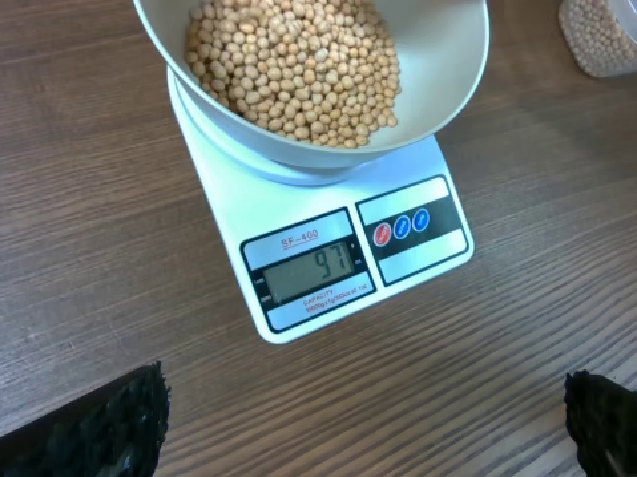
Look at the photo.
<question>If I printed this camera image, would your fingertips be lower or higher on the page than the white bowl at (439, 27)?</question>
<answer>Lower.</answer>
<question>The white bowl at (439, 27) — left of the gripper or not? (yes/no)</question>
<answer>No.</answer>
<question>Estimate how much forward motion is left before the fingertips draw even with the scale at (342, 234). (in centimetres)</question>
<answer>Roughly 16.6 cm.</answer>
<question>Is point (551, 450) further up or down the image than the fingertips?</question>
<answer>Down.</answer>
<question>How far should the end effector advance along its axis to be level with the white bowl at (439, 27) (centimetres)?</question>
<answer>Roughly 20.9 cm.</answer>
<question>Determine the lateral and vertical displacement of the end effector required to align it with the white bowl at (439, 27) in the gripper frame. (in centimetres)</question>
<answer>Right: 3.6 cm, up: 7.3 cm.</answer>
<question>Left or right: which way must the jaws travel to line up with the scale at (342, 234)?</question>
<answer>Left.</answer>
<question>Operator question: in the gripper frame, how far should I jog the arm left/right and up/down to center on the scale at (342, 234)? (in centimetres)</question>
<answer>Left: 2.1 cm, down: 4.0 cm.</answer>
